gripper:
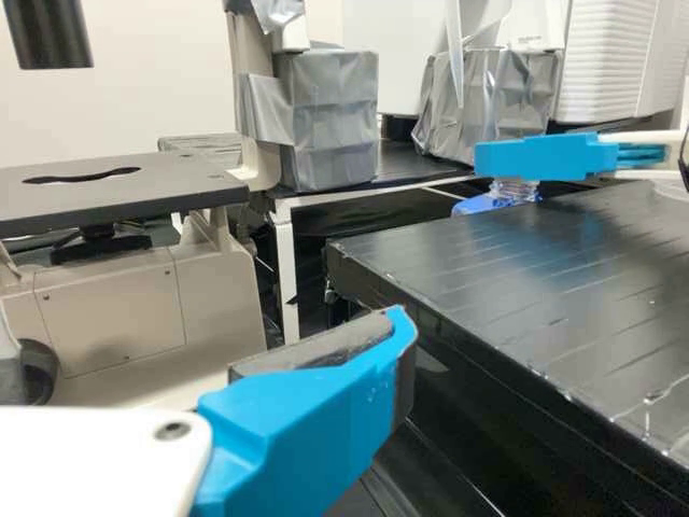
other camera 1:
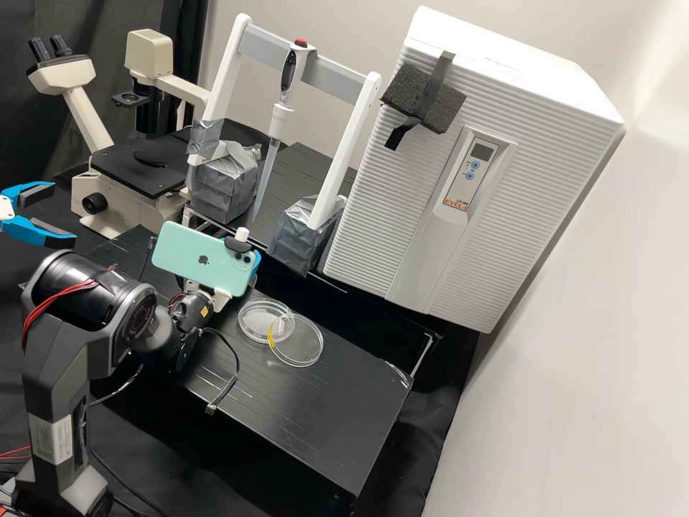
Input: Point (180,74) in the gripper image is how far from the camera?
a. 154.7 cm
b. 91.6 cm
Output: b. 91.6 cm
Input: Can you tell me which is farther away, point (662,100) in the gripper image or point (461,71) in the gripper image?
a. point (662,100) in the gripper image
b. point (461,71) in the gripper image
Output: a. point (662,100) in the gripper image
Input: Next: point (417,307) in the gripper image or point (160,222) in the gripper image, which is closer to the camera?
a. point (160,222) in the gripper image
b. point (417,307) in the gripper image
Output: b. point (417,307) in the gripper image
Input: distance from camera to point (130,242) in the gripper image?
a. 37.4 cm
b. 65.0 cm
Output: a. 37.4 cm
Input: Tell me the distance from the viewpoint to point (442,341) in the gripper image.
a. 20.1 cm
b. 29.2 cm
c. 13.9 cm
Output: a. 20.1 cm
